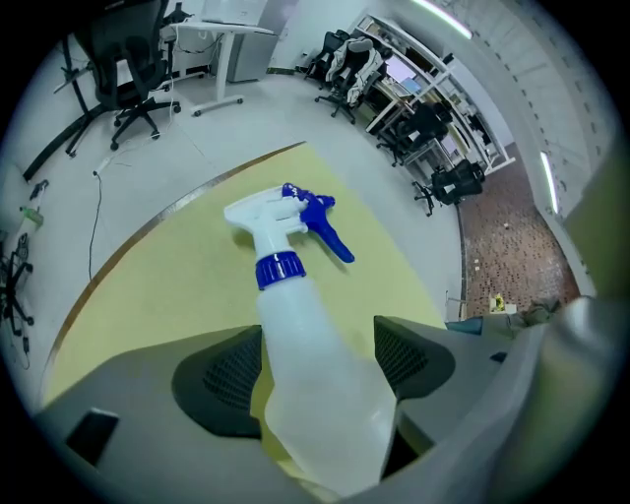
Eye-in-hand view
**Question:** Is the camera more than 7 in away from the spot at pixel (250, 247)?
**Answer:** no

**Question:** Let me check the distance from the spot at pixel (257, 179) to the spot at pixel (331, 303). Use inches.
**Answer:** 5.5 in

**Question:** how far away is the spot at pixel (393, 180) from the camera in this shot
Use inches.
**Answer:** 73.6 in

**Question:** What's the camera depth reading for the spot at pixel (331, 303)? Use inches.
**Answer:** 5.3 in

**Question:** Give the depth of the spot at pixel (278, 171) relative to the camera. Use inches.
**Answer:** 5.8 in

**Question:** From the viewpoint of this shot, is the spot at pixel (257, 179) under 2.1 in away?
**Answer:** no

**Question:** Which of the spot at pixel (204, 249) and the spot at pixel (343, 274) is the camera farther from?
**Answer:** the spot at pixel (343, 274)

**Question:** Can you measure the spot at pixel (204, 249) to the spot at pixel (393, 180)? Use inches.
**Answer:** 91.8 in

